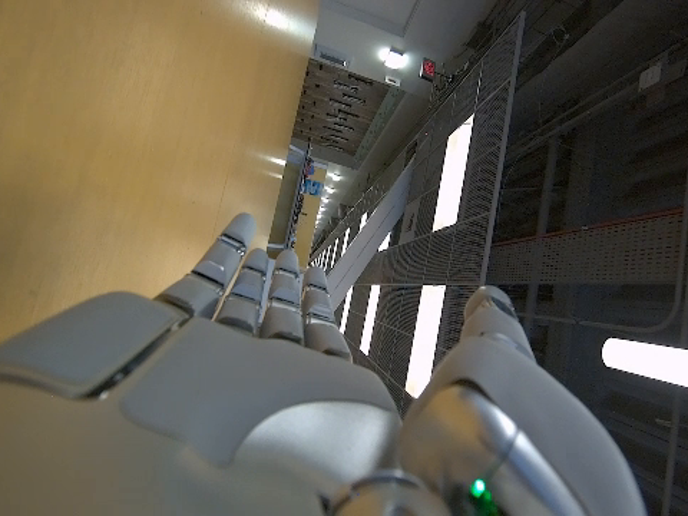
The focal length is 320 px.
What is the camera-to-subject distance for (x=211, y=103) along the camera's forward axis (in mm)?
366

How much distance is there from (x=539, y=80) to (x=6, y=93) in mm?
4325

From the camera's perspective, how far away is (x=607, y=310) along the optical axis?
2839mm

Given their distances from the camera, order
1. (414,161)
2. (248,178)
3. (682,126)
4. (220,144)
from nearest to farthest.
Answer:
(220,144), (248,178), (682,126), (414,161)

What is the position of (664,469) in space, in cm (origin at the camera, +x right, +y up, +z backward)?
(253.7, -155.0, -249.8)

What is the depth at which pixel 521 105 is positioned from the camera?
3.831 m

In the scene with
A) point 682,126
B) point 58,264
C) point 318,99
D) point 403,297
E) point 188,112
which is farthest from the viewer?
point 318,99

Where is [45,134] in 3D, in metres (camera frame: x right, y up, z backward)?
(-0.144, 0.055, -0.154)

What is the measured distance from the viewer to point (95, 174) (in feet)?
0.639

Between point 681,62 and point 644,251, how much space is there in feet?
3.946

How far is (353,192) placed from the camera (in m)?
8.089

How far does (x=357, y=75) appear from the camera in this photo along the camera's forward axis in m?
7.823

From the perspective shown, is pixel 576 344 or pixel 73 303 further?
pixel 576 344

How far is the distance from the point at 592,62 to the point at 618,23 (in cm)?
40.1

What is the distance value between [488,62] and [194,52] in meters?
4.649

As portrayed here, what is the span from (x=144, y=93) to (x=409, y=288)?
4.842m

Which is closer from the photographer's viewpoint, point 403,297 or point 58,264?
point 58,264

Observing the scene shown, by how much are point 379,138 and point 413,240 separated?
389.9 cm

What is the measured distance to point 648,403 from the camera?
268.0 cm

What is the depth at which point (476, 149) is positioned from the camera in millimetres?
3754

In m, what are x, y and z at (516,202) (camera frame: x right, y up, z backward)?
(2.470, 0.725, -4.581)

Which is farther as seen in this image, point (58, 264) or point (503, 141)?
point (503, 141)

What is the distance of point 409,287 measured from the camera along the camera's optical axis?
489.2cm
